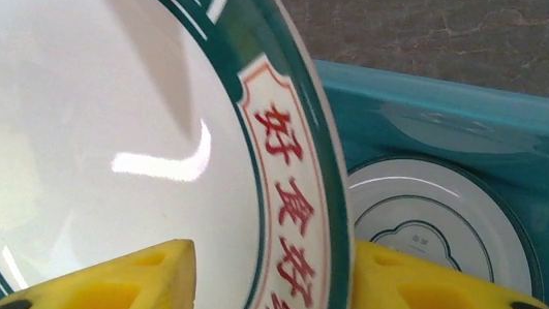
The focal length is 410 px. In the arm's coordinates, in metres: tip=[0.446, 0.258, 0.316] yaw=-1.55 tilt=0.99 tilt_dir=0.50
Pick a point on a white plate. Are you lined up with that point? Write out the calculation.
White plate: at (419, 208)
Going straight down, the gripper lands at: (269, 258)
Error right in the picture ~ -0.037 m, after correcting for the viewing angle (in raw pixels, the point is right of the landing spot)
Error up in the picture ~ 0.045 m
Picture right, in the arm's axes = (cos(yaw), sin(yaw)) = (cos(-1.55), sin(-1.55)) = (0.021, -1.000)
Picture up, in the arm's axes = (-sin(yaw), cos(yaw)) = (1.000, 0.021)
Move = error right * picture right + error up * picture up = -0.037 * (0.021, -1.000) + 0.045 * (1.000, 0.021) = (0.044, 0.038) m
Target = tip + move = (0.446, 0.258) + (0.044, 0.038) = (0.490, 0.296) m
Length of the move = sqrt(0.044**2 + 0.038**2) = 0.058 m
Lined up (within 0.02 m)? 0.058 >= 0.02, so no
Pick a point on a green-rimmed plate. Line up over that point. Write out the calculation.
Green-rimmed plate: at (129, 103)
Going straight down, the gripper lands at: (269, 258)
Error right in the picture ~ -0.039 m
Error up in the picture ~ 0.043 m
Picture right, in the arm's axes = (cos(yaw), sin(yaw)) = (cos(-1.55), sin(-1.55)) = (0.021, -1.000)
Picture up, in the arm's axes = (-sin(yaw), cos(yaw)) = (1.000, 0.021)
Move = error right * picture right + error up * picture up = -0.039 * (0.021, -1.000) + 0.043 * (1.000, 0.021) = (0.042, 0.040) m
Target = tip + move = (0.446, 0.258) + (0.042, 0.040) = (0.488, 0.298) m
Length of the move = sqrt(0.042**2 + 0.040**2) = 0.058 m
Lined up before the move (within 0.02 m)? 0.058 >= 0.02, so no
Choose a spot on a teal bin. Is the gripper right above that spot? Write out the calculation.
Teal bin: at (526, 145)
Going straight down, the gripper lands at: (269, 258)
Error right in the picture ~ 0.052 m
Error up in the picture ~ 0.052 m
Picture right, in the arm's axes = (cos(yaw), sin(yaw)) = (cos(-1.55), sin(-1.55)) = (0.021, -1.000)
Picture up, in the arm's axes = (-sin(yaw), cos(yaw)) = (1.000, 0.021)
Move = error right * picture right + error up * picture up = 0.052 * (0.021, -1.000) + 0.052 * (1.000, 0.021) = (0.053, -0.051) m
Target = tip + move = (0.446, 0.258) + (0.053, -0.051) = (0.499, 0.207) m
Length of the move = sqrt(0.053**2 + (-0.051)**2) = 0.074 m
Lined up (within 0.02 m)? 0.074 >= 0.02, so no
